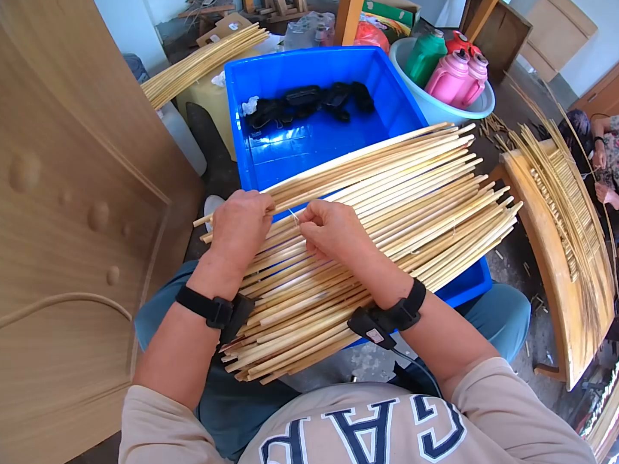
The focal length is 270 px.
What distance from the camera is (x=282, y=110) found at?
63.4cm

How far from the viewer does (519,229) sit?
82.9 centimetres

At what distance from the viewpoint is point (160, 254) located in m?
0.61

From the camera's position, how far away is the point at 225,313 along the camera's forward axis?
0.28 metres

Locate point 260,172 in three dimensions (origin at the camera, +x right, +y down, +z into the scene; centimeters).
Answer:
(-11.5, -14.1, 60.4)

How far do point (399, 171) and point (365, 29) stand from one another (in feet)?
2.29

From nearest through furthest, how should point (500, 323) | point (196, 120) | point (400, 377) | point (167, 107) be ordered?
1. point (500, 323)
2. point (400, 377)
3. point (167, 107)
4. point (196, 120)

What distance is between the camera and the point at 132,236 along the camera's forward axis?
1.556 feet

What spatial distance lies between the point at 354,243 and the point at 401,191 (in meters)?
0.19

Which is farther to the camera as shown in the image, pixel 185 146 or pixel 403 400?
pixel 185 146

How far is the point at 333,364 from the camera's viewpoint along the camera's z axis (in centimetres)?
72.3

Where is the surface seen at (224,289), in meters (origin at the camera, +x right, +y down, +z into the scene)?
(-0.096, 0.065, 0.283)

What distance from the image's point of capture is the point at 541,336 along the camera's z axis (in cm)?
74.8

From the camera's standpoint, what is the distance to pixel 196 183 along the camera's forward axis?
2.459 feet

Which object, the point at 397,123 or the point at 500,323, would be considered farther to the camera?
the point at 397,123

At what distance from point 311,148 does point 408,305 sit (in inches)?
18.13

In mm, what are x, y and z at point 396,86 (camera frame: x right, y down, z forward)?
(203, -348, 535)

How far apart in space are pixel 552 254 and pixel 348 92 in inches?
32.70

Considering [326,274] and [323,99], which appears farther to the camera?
[323,99]

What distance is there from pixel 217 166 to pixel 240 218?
2.048 ft

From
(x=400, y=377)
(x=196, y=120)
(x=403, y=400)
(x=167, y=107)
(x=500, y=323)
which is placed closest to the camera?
(x=403, y=400)

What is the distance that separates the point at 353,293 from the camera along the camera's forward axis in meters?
0.37

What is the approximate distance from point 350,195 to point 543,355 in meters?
1.19
